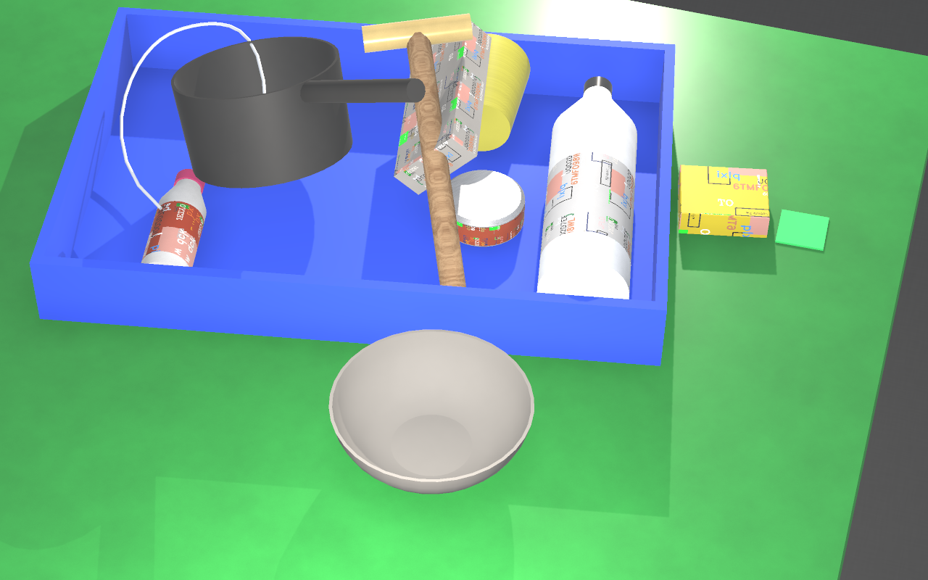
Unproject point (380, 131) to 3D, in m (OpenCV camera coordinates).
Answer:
(-0.089, -0.169, 2.210)

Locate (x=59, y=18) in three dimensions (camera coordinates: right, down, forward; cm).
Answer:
(-45.8, -30.7, 234.7)

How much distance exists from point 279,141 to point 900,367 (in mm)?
1432

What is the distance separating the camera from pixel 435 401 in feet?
6.33

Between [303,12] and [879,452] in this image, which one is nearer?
[303,12]

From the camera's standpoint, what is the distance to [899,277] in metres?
2.07

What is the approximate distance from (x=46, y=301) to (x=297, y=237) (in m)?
0.26

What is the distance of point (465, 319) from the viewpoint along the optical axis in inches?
77.00

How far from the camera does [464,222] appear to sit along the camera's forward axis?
2.06 metres

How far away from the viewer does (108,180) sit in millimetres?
2148

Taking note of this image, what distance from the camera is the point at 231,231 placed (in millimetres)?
2096

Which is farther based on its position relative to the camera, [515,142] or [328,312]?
[515,142]

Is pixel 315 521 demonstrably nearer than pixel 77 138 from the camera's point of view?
Yes

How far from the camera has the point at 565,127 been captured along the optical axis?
6.895 feet

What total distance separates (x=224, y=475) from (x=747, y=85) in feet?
2.54

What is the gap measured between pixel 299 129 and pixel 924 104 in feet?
2.31

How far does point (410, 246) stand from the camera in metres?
2.08
